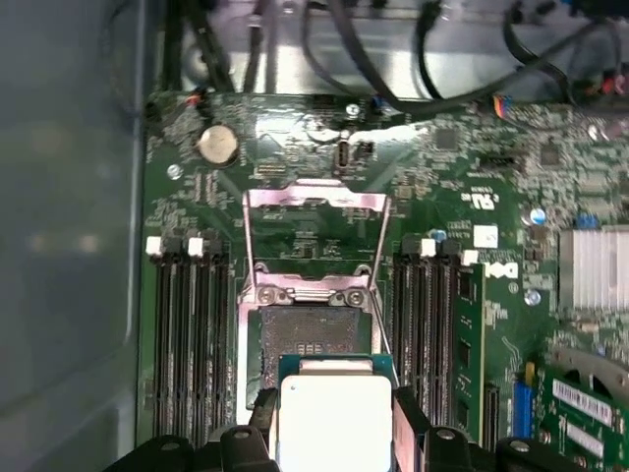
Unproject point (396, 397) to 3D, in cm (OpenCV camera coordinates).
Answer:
(3.0, 5.7, 14.2)

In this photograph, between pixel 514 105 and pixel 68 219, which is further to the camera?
pixel 514 105

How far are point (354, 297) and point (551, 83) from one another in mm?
172

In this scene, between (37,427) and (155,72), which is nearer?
(37,427)

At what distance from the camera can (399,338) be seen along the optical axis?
0.680 feet

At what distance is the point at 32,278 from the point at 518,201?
22.5cm

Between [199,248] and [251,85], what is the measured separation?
0.336 feet

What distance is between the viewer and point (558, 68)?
213 mm

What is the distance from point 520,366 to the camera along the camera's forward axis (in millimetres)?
211

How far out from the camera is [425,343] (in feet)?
0.68

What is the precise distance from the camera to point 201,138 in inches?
8.04

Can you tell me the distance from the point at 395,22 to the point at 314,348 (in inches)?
7.58

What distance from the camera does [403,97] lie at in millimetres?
226

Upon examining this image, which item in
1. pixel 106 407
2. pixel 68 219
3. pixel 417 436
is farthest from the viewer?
pixel 106 407

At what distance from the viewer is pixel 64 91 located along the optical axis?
141 millimetres

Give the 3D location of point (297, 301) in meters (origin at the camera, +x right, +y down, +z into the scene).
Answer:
(-0.008, 0.032, 0.206)

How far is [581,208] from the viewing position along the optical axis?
214 mm

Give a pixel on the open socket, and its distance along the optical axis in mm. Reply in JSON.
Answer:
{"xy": [306, 339], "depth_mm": 205}

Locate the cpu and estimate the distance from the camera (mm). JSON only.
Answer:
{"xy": [334, 418], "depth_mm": 148}
